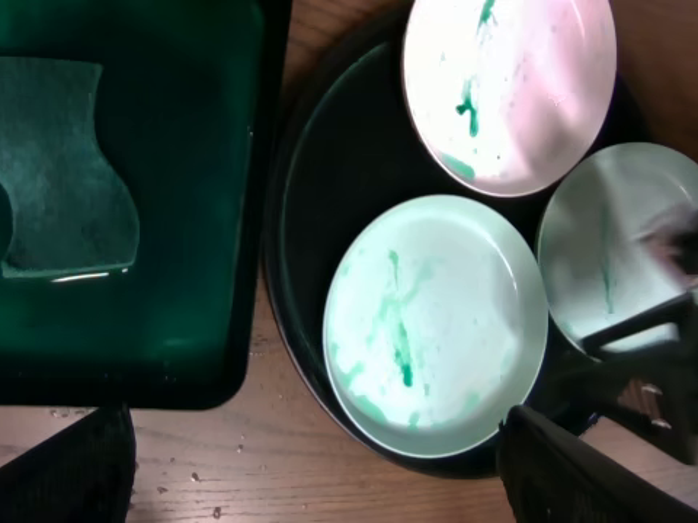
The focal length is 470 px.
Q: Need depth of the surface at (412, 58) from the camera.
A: approximately 12.5 inches
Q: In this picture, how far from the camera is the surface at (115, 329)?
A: approximately 10.8 inches
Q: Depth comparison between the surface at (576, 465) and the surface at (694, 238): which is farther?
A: the surface at (694, 238)
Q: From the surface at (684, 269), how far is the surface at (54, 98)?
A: approximately 14.3 inches
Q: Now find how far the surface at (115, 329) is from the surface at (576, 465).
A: approximately 10.5 inches
